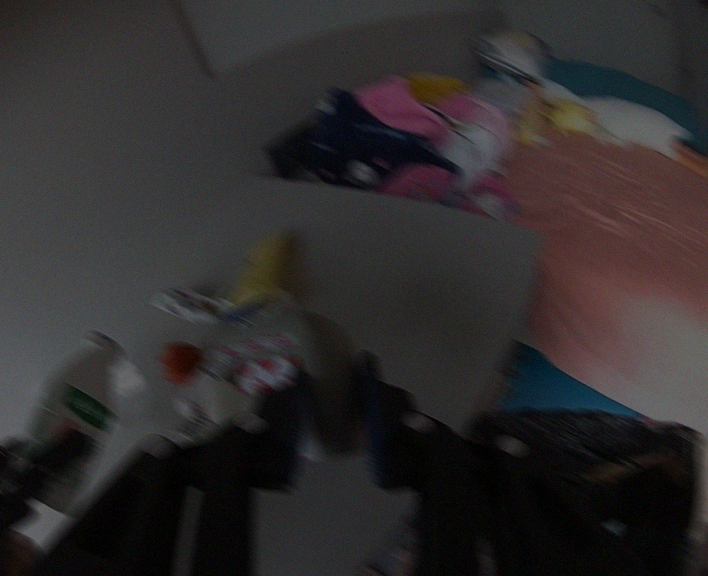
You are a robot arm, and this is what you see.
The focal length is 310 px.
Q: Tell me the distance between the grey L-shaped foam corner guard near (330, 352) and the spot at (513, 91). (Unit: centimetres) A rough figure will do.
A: 150 centimetres
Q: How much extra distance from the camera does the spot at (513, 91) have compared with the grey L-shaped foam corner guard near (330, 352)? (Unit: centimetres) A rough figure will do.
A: 94 centimetres
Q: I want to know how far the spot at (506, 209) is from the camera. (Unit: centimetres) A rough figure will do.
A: 60 centimetres
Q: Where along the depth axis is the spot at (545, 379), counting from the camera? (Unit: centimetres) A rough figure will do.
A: 84 centimetres
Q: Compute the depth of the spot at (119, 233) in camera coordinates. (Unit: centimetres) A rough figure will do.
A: 37 centimetres
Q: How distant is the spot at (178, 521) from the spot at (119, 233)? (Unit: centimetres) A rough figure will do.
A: 47 centimetres
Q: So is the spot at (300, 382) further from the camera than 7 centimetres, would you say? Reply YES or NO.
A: YES
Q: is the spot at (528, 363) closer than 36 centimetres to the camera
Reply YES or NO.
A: NO
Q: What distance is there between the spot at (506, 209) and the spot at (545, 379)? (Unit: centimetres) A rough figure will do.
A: 60 centimetres
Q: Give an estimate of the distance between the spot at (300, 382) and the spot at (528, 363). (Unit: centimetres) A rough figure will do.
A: 103 centimetres
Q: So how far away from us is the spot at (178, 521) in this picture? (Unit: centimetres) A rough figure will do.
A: 5 centimetres
